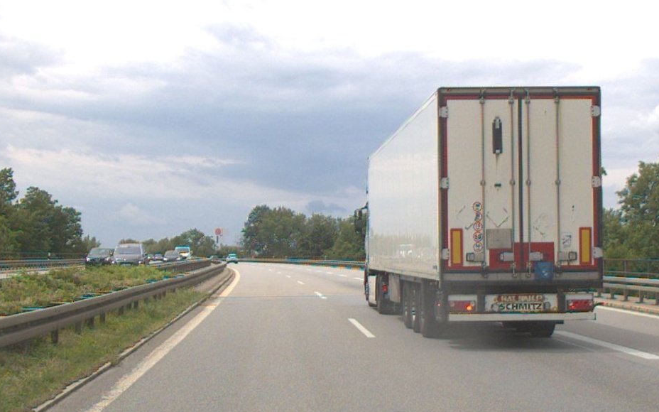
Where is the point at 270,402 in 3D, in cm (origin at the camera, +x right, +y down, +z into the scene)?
(-65, 204, 1244)

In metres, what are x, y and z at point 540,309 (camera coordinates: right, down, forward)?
(3.17, 1.48, 17.23)

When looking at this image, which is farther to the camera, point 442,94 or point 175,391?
point 442,94

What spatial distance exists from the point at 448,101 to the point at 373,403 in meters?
6.23

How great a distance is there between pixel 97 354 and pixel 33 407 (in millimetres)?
5337

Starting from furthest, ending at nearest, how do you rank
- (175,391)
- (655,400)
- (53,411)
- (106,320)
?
1. (106,320)
2. (175,391)
3. (655,400)
4. (53,411)

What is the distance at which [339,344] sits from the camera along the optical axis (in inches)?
812

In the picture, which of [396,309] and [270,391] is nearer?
[270,391]

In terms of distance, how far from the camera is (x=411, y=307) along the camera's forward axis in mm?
23173

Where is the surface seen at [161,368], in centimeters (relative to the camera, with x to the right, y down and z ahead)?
(-241, 222, 1636)

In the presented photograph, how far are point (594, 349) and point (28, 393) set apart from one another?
34.2ft

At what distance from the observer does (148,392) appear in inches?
527

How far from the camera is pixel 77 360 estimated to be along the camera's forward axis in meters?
15.5

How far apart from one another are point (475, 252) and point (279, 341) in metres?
5.46

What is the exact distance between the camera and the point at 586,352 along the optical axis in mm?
18188

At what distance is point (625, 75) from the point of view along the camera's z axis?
17.3m

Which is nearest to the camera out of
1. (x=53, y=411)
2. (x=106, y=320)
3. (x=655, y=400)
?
(x=53, y=411)

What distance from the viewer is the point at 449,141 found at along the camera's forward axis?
17334mm

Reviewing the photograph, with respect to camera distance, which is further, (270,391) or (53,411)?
(270,391)

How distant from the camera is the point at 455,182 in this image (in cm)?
1707

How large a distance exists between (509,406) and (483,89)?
6.34 meters

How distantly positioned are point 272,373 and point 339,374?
36.0 inches

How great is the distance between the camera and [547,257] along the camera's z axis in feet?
56.3
